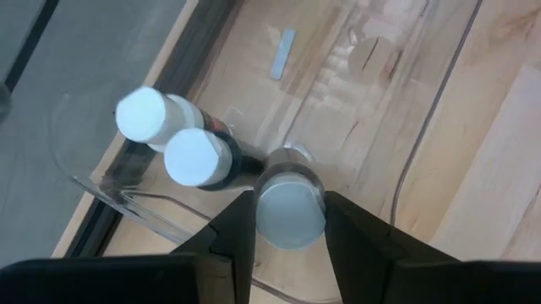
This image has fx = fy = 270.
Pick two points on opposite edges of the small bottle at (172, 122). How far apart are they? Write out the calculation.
True size: about 3.1 cm
Edge pixels: (159, 151), (183, 98)
Size in the image = sqrt((183 - 159)^2 + (151 - 98)^2) = 58 px
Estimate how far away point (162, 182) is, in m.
0.237
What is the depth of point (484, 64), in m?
0.201
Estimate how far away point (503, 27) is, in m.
0.201
